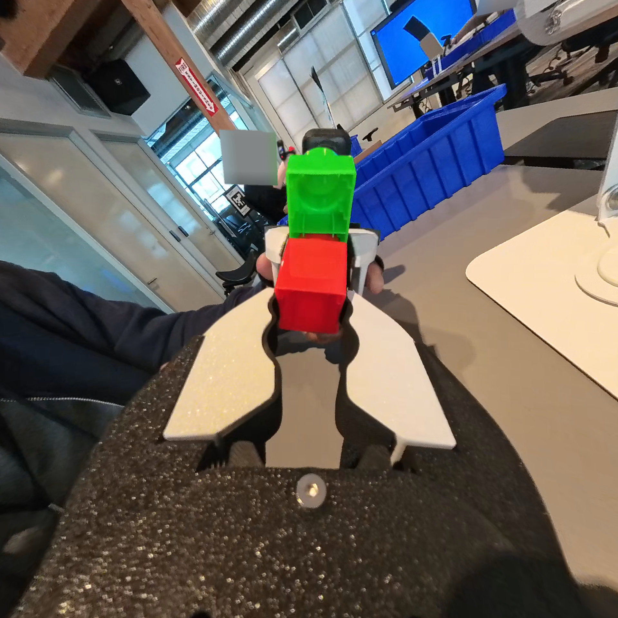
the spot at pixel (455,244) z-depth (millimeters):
329
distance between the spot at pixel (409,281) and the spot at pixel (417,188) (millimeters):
202
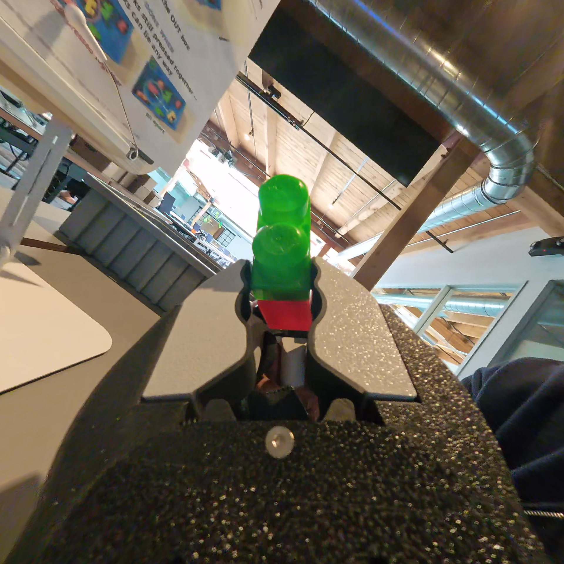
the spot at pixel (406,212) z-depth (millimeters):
1911
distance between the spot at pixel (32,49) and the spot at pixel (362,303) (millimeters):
221
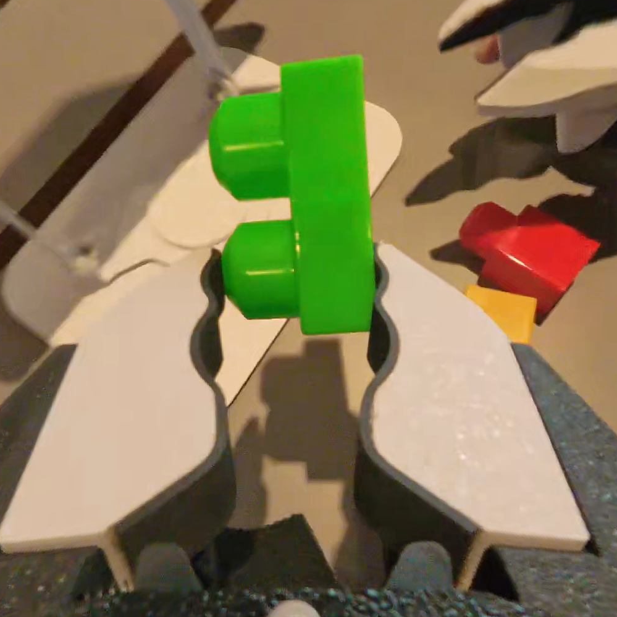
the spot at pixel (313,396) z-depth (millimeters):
255
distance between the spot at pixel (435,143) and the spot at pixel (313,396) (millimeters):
169
